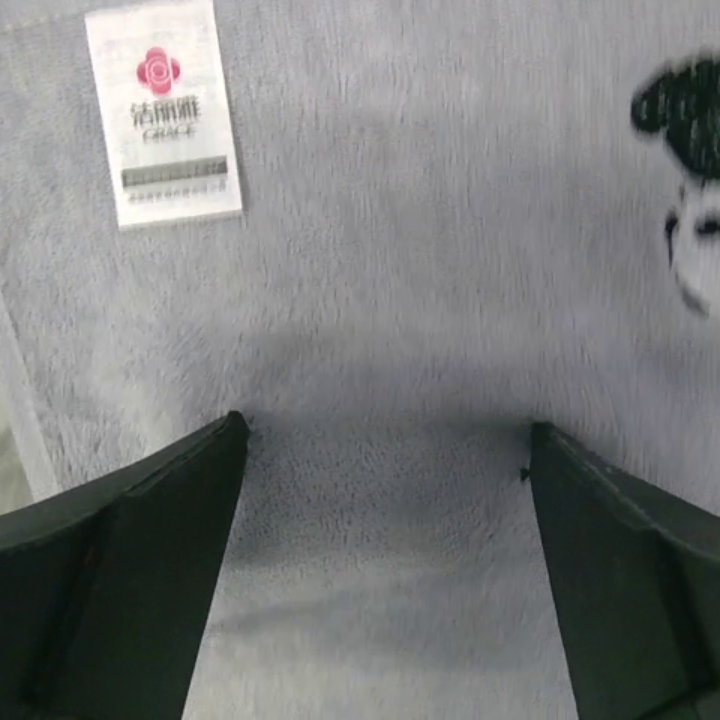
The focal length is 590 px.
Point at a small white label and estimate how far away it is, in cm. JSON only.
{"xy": [156, 53], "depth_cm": 13.7}
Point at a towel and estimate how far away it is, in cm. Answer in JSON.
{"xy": [599, 218], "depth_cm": 14.7}
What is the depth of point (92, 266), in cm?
14.6
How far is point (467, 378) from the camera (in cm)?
15.3
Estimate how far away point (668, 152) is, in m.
0.14
